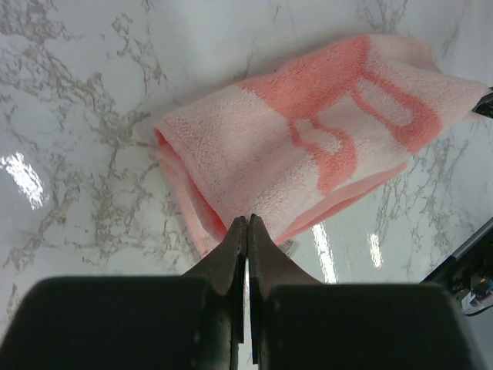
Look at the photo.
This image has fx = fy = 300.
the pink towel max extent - 221 millimetres
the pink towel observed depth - 194 millimetres
